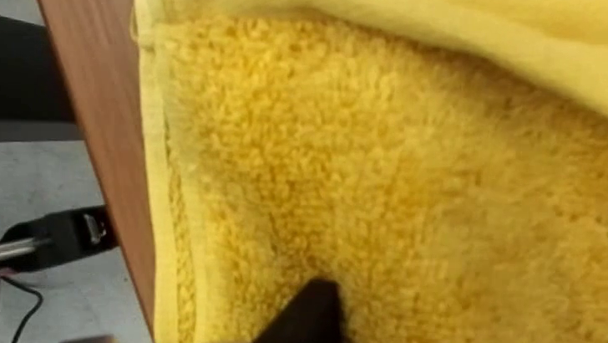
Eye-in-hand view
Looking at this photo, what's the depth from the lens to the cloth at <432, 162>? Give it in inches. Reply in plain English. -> 5 inches or so.
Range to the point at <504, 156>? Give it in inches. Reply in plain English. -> Estimated at 5 inches.
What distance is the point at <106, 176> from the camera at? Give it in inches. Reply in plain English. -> About 7 inches.
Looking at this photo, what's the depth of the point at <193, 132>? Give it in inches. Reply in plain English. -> Somewhere near 6 inches.
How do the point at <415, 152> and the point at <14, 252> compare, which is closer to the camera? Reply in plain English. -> The point at <415, 152> is closer to the camera.
